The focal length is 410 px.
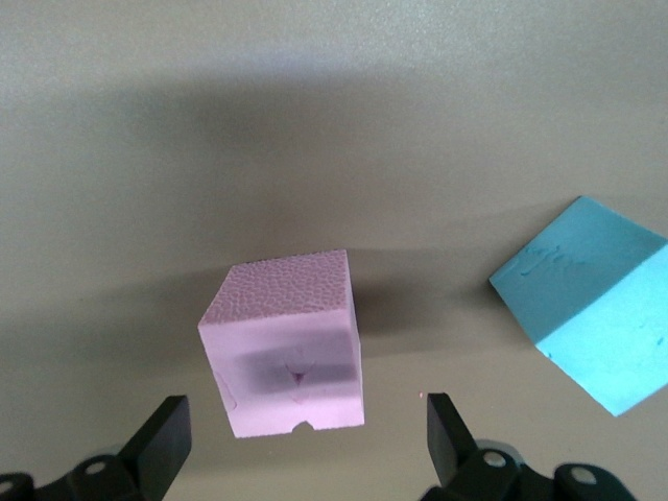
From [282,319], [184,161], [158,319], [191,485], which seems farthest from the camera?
[191,485]

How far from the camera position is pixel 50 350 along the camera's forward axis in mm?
232

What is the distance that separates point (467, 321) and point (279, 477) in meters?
0.17

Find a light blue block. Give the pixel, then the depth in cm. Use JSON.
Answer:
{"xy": [591, 303], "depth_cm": 15.0}

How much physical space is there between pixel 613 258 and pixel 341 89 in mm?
129

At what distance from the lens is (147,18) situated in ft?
0.53

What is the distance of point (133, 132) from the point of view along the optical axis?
181 mm

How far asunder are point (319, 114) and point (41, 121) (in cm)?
12.5

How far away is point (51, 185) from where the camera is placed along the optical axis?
19.2cm

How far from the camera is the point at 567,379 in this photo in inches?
9.43

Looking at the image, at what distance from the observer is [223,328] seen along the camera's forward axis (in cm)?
16.0

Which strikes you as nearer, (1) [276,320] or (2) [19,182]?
(1) [276,320]

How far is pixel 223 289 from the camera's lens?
18.6cm

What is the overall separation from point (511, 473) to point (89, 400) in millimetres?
250

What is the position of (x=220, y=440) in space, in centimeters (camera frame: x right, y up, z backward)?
(-7.6, -12.4, -26.3)

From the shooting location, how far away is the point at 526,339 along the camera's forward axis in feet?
0.75

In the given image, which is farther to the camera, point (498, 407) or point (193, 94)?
point (498, 407)

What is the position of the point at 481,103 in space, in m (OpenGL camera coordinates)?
(0.064, 0.065, -0.176)
